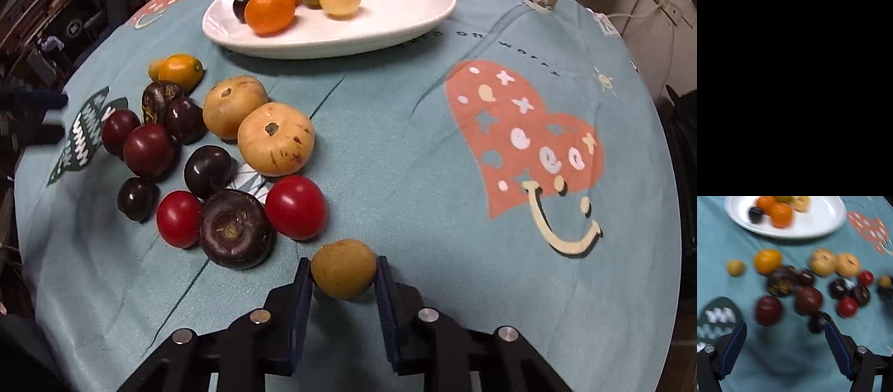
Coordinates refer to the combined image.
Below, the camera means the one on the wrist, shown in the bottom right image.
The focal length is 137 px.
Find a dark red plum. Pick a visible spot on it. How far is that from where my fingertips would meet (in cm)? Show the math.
Where the fingertips would meet: pixel (785, 322), depth ≈ 13.1 cm
Dark red plum: pixel (768, 310), depth ≈ 16.1 cm
Ahead = object depth − fingertip depth = 16.1 − 13.1 = 3.0 cm
Right of the fingertips ≈ -2.0 cm
Down from the fingertips ≈ -0.7 cm
Total distance = √(ahead² + right² + down²) = √(3.0² + (-2.0)² + (-0.7)²) = 3.7 cm
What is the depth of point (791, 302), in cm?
19.8
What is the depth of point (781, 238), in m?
0.231
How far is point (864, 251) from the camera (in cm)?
25.4
